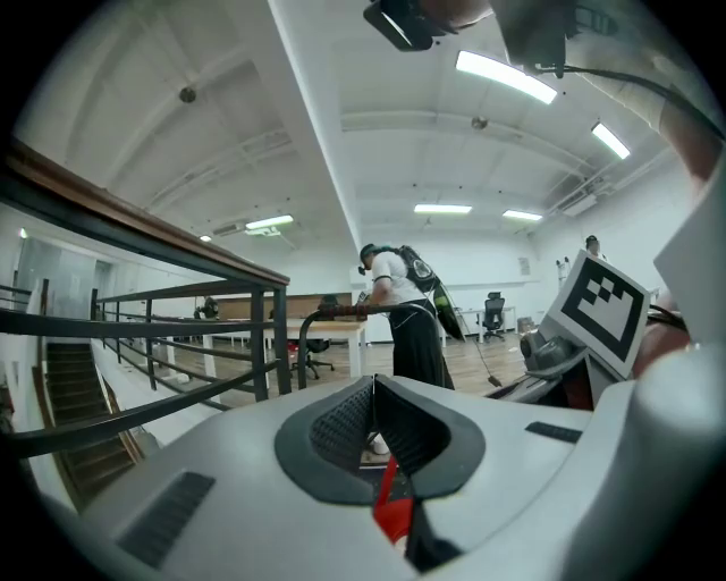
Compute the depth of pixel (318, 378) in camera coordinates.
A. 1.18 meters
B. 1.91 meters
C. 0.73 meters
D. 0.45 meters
B
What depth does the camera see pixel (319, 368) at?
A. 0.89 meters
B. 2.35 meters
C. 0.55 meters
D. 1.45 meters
B
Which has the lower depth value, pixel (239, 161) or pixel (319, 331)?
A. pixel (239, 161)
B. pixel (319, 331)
B
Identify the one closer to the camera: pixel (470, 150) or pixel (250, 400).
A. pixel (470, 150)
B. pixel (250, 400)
B
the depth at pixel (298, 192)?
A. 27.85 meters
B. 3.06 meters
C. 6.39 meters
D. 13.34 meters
B
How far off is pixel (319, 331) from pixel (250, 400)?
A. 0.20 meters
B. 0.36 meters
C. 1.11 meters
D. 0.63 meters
C
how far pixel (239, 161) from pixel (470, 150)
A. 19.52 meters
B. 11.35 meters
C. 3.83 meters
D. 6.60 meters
C
